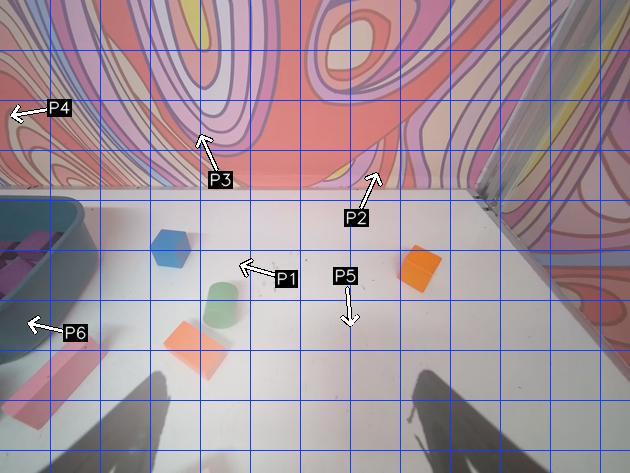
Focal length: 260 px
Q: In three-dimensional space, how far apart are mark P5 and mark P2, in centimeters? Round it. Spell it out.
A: Twenty-seven centimetres.
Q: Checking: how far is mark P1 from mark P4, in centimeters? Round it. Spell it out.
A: Forty-three centimetres.
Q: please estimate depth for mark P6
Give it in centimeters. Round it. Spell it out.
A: Twenty-one centimetres.
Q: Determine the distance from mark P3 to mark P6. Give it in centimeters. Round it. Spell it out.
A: Thirty centimetres.
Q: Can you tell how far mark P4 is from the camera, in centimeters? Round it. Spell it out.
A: Thirty-six centimetres.
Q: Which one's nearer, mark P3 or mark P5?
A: Mark P5.
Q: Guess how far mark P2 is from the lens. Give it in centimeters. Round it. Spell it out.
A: Forty-six centimetres.
